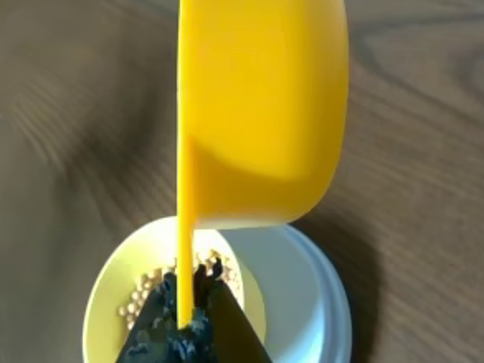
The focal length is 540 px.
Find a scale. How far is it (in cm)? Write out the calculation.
Location: (304, 297)
Endpoints: (268, 327), (345, 298)
Size in pixels = sqrt((345 - 268)**2 + (327 - 298)**2) = 82 px
True size ~ 4.9 cm
Depth = focal length * true size / size in pixels = 540 * 4.9 / 82 = 32.3 cm
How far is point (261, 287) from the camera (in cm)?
32.7
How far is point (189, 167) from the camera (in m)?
0.088
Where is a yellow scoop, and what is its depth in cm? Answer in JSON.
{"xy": [261, 12], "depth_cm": 9.2}
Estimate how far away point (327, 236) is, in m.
0.363
